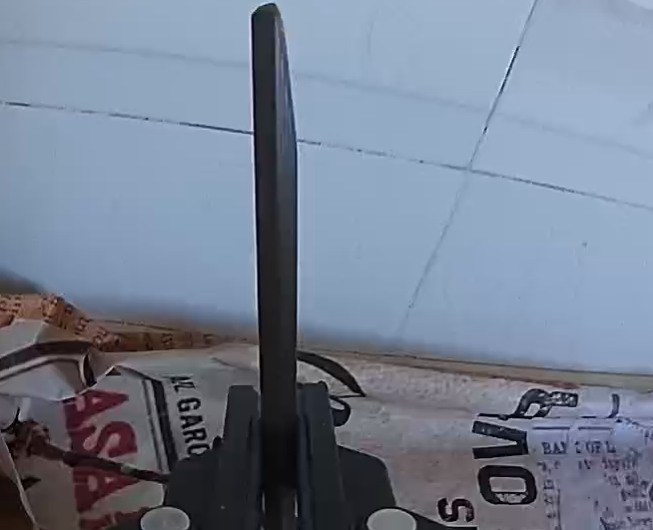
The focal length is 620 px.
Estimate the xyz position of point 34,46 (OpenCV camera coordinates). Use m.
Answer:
(-0.115, -0.087, 0.213)

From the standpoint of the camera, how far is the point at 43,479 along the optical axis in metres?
0.285

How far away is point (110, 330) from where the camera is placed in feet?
0.957

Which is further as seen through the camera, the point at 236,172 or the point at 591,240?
the point at 591,240

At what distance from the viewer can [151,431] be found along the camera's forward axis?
321 millimetres

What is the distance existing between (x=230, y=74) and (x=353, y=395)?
0.173m

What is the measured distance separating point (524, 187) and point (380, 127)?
7.6 centimetres

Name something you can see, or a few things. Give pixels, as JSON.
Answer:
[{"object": "bench", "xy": [561, 426]}]

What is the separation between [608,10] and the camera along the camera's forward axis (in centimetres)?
21.5

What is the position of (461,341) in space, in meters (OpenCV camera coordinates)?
(0.078, 0.044, 0.344)

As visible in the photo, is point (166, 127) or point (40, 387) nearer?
point (166, 127)

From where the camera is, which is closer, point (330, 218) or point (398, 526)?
point (398, 526)

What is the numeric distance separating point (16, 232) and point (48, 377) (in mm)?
76

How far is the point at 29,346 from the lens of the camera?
0.284 m

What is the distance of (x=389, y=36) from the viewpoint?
0.730ft

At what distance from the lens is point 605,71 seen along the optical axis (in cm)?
23.4

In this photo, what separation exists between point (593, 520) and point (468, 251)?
0.666 ft

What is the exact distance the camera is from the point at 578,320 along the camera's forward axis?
33.9cm
